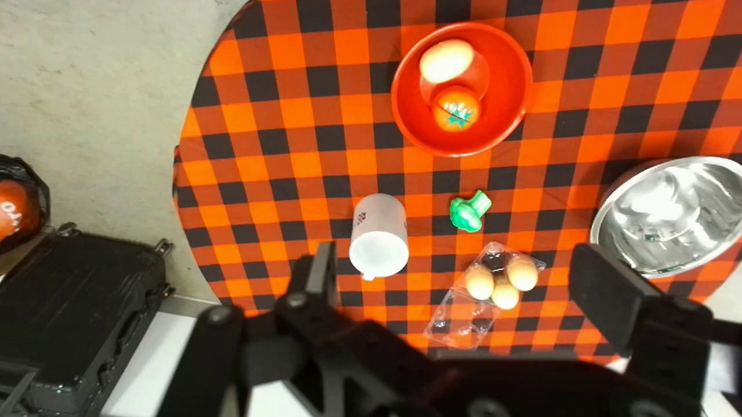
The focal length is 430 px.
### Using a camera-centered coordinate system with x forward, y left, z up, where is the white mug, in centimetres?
(58.4, -1.2, -5.9)

